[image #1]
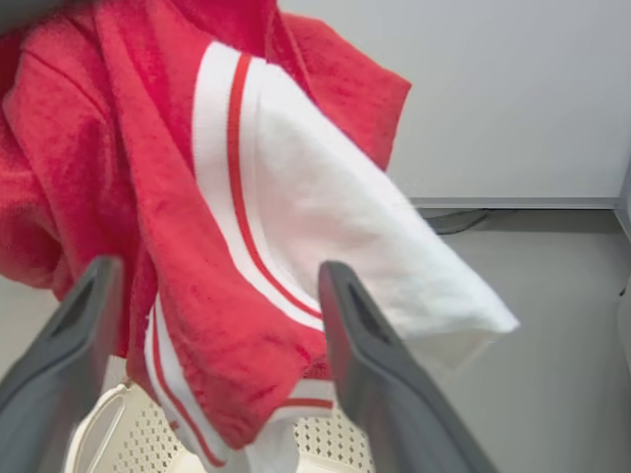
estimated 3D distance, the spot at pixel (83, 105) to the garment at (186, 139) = 2.8 centimeters.
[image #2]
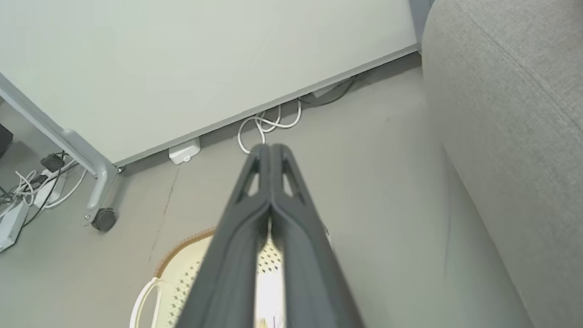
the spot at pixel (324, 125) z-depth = 83.2 centimeters.
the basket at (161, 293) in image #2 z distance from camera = 51.9 centimeters.
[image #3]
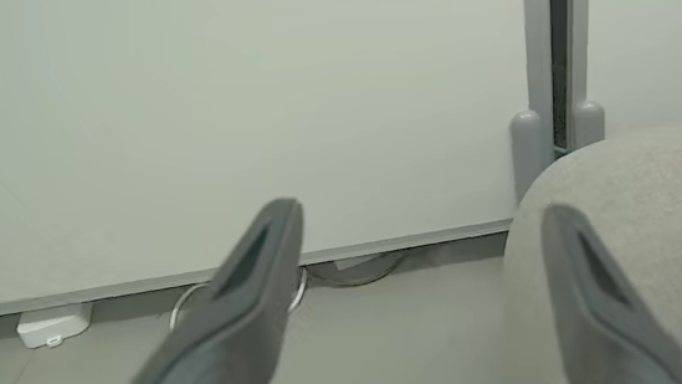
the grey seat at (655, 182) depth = 37.9 centimeters.
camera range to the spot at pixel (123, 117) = 76.2 centimeters.
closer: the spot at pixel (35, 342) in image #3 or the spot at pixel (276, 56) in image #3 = The spot at pixel (276, 56) in image #3.
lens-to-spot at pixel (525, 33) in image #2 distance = 27.4 centimeters.
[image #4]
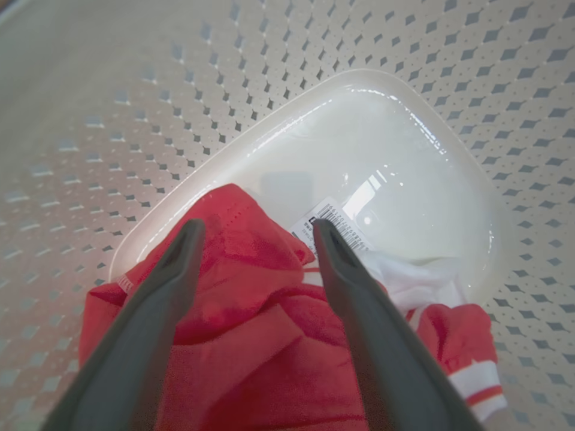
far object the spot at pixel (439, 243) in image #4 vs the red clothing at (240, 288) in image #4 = The spot at pixel (439, 243) in image #4.
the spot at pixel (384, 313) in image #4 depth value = 7.0 centimeters.
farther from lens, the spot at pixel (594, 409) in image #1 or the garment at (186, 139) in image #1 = The spot at pixel (594, 409) in image #1.
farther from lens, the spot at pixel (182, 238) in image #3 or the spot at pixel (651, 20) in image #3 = The spot at pixel (182, 238) in image #3.
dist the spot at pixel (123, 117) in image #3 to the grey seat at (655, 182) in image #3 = 60.7 centimeters.
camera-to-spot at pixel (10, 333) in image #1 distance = 76.2 centimeters.
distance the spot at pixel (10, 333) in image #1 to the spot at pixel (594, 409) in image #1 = 84.2 centimeters.
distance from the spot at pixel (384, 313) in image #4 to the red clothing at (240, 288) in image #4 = 7.3 centimeters.
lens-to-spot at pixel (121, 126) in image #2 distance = 87.4 centimeters.
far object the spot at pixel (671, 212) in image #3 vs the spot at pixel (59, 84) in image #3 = The spot at pixel (59, 84) in image #3.
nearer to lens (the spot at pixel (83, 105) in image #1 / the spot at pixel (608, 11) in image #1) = The spot at pixel (83, 105) in image #1.
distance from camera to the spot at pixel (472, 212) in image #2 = 55.7 centimeters.
